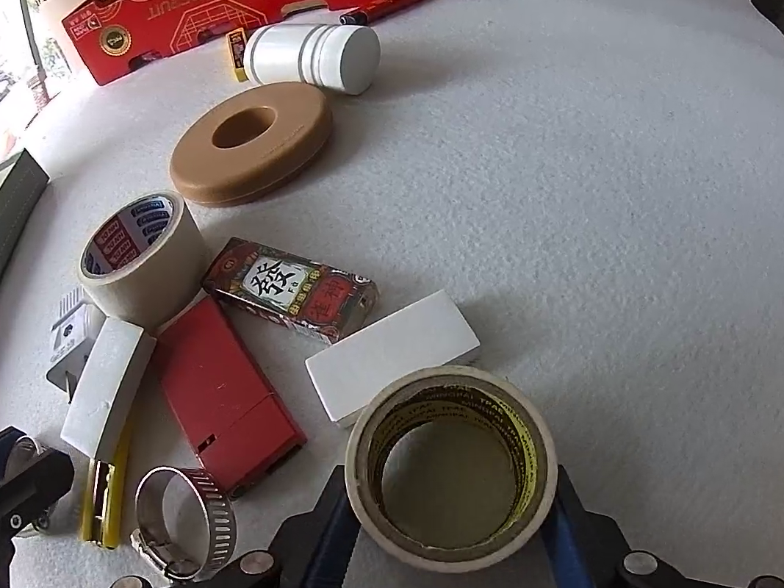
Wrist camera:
Looking at the small cream tape roll seen at column 463, row 392, how wide is it? Measure in centimetres. Close to 4.6 cm.
Determine whether the white bottle or the red case seen at column 230, row 413 is closer to the camera. The nearer one is the red case.
